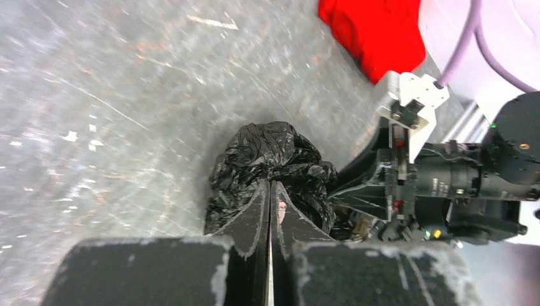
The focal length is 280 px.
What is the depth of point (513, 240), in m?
0.35
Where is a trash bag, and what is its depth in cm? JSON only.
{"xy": [269, 154], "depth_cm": 29.3}
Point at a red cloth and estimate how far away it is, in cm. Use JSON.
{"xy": [374, 25], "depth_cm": 43.7}
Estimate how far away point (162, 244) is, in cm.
3.4
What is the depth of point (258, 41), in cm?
40.4
